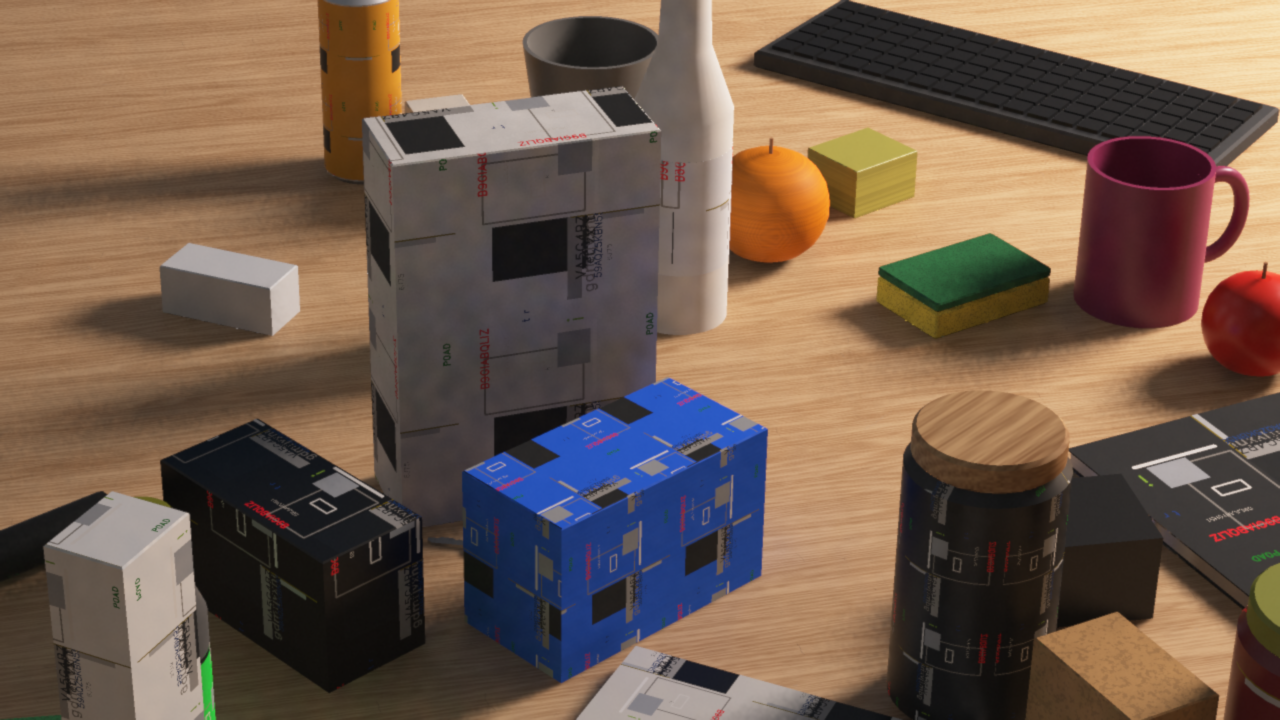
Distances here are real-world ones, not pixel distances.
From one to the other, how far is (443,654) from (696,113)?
0.393 m

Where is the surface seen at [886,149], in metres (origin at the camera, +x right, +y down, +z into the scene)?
(0.164, -0.140, 1.835)

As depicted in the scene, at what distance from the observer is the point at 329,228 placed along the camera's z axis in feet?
5.890

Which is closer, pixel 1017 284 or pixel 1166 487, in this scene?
pixel 1166 487

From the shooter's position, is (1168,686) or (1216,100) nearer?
(1168,686)

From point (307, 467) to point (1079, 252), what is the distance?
21.97 inches

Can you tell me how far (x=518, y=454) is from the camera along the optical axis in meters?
1.373

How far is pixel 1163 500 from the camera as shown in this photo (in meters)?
1.497

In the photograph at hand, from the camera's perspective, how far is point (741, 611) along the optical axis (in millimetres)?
1416

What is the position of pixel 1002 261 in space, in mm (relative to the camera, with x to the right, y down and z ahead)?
(225, -61, 1713)

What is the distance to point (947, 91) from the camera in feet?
6.448

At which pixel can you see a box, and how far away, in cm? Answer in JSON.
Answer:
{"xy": [300, 553], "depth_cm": 132.2}

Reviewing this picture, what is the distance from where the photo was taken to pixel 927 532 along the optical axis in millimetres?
1275

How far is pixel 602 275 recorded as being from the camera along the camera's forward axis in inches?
56.85

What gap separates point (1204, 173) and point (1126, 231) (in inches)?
2.78

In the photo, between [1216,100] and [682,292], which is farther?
[1216,100]

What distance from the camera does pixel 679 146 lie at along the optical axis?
161.5cm

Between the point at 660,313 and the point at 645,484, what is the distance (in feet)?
1.092
